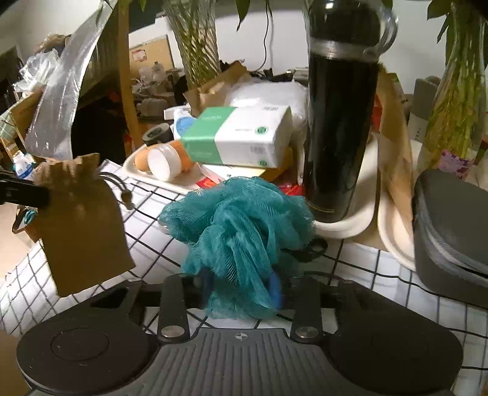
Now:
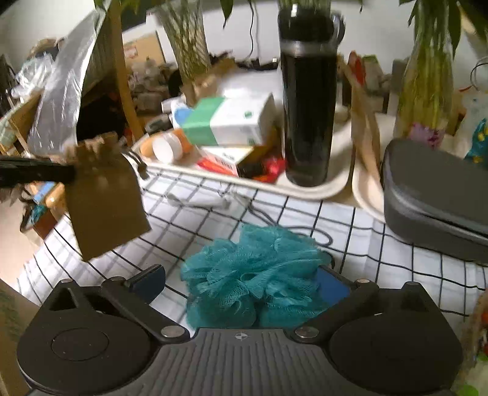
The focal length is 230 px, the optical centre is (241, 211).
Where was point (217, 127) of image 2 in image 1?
[222, 143]
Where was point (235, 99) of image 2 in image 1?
[246, 111]
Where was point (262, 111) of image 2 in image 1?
[278, 126]
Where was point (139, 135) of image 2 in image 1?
[139, 143]
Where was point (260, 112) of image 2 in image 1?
[276, 128]
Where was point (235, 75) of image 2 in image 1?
[247, 84]
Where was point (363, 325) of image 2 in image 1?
on the gripper
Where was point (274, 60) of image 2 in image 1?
[289, 72]
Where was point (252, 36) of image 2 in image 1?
[266, 46]
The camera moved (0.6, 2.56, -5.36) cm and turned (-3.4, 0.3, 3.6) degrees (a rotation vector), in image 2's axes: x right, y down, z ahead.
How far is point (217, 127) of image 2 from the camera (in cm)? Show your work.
Same point in image 1: (222, 143)
Lens distortion: small
With the camera's turn undone = (222, 143) rotated by (3.4, -0.3, -3.6) degrees = (216, 129)
Parallax in y = 129 - 127 = 2 px, too small to triangulate
Depth by eye ≈ 31.8 cm
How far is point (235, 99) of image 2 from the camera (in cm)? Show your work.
Same point in image 1: (246, 111)
Lens distortion: too large to triangulate
Depth by eye ≈ 33.5 cm
